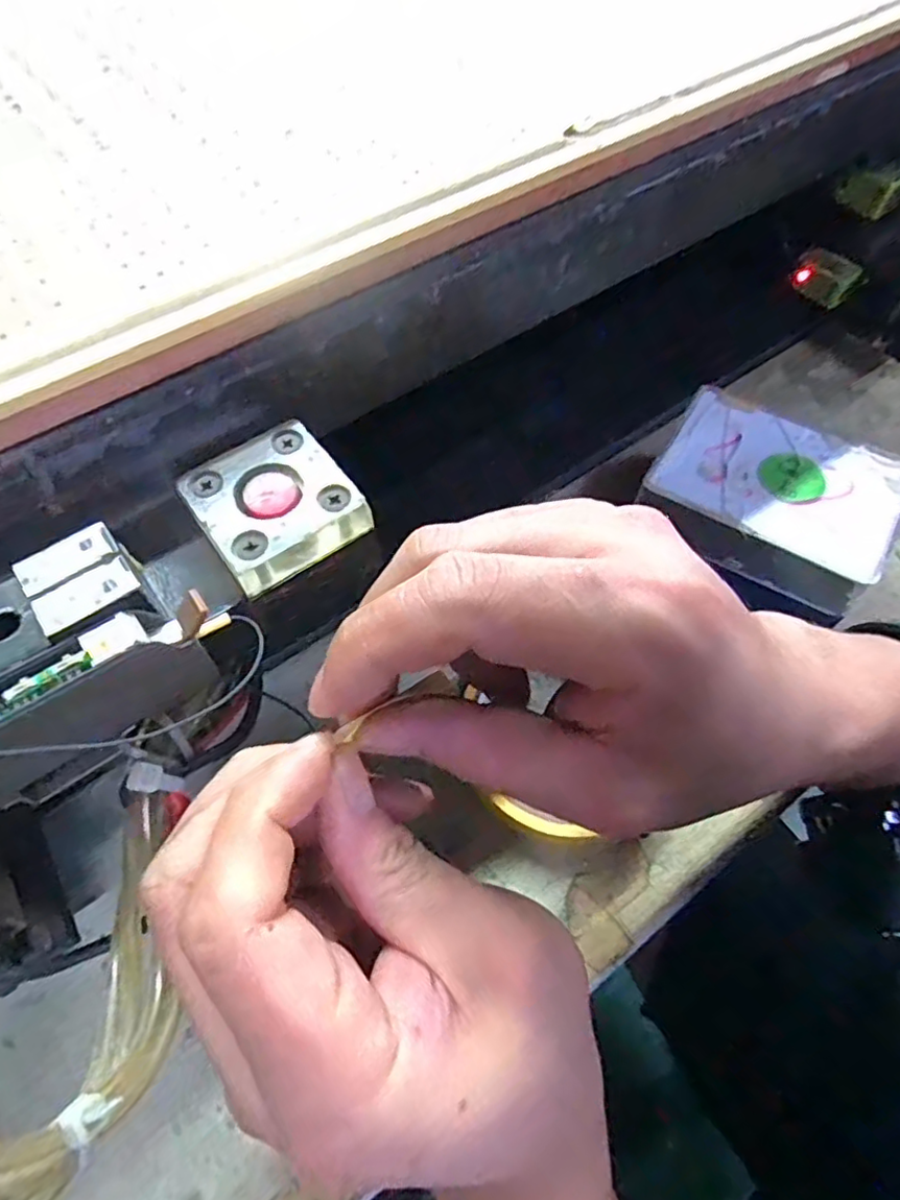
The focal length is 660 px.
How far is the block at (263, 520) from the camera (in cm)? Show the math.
Edge pixels: (212, 546), (340, 467)
Actual size ≈ 4.3 cm
Apparent size = sqrt((340 - 212)^2 + (546 - 467)^2) = 150 px
Depth = focal length * actual size / apparent size = 660 * 4.3 / 150 = 18.9 cm
